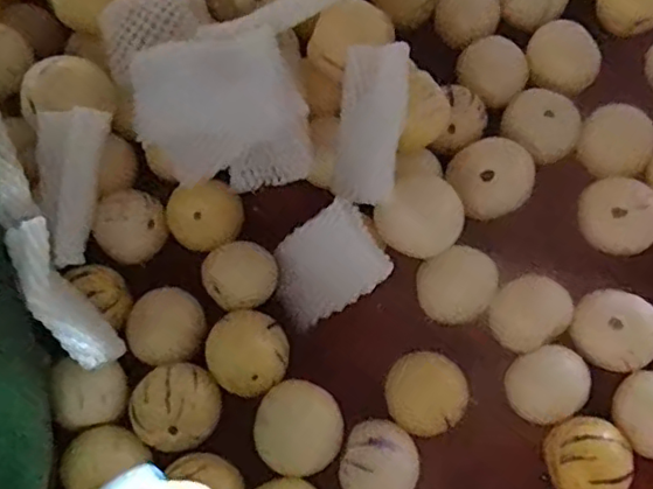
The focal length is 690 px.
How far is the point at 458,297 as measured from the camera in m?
0.47

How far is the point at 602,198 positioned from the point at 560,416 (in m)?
0.15

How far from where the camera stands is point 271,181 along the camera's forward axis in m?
0.48

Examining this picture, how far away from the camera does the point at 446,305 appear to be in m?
0.48

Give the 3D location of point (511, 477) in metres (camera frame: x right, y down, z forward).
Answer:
(0.143, 0.181, 0.536)

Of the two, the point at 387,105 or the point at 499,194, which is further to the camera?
the point at 499,194

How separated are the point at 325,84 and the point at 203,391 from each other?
0.24 metres

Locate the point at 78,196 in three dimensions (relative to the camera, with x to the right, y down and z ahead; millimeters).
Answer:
(-167, -32, 470)

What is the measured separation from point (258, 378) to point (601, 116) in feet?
1.03

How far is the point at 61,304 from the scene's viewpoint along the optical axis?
42.6cm

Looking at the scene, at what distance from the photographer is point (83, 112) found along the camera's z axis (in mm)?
463

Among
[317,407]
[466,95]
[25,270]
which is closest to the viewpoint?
[25,270]

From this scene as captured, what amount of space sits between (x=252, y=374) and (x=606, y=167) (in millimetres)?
301

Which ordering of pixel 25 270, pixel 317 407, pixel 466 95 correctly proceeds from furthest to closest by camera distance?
pixel 466 95 > pixel 317 407 > pixel 25 270

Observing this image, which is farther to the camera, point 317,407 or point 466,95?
point 466,95

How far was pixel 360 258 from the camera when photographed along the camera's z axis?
44.8 cm

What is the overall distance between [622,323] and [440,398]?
129 mm

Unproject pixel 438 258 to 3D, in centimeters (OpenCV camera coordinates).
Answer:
(7.8, 1.0, 47.7)

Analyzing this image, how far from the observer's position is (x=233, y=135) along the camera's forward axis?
1.538ft

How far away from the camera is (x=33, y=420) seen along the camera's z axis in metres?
0.44

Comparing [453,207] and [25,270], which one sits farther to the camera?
[453,207]

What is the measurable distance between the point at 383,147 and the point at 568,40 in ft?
0.61

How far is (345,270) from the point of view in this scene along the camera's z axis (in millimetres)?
458
